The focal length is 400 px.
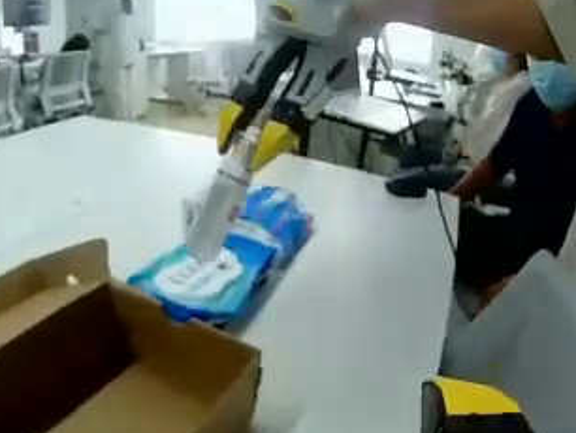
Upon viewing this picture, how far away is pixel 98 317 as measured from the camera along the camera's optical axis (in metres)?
0.307

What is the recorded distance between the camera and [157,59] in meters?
4.587

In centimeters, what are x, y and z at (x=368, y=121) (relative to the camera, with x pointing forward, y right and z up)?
(91.6, 19.5, 22.1)

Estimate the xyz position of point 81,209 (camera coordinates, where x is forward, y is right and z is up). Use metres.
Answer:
(0.605, -0.344, 0.011)

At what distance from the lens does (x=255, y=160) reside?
1.096 feet

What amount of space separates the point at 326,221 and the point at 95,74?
350.9cm

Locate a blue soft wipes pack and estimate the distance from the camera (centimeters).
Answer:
[224, 270], 44.1 centimeters

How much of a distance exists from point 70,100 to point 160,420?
3338mm

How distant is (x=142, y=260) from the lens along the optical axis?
0.497 m

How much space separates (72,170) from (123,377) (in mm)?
590

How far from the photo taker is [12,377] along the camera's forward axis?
0.229 meters

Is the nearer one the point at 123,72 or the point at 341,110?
the point at 341,110

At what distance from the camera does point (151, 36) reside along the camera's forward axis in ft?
16.653

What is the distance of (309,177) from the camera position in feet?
2.739

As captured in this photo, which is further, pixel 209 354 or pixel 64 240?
pixel 64 240

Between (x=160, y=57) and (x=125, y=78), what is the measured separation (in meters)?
1.137

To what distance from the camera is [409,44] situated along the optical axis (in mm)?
4064

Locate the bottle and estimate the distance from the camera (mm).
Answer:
(209,202), 344 mm

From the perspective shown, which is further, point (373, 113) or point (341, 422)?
point (373, 113)
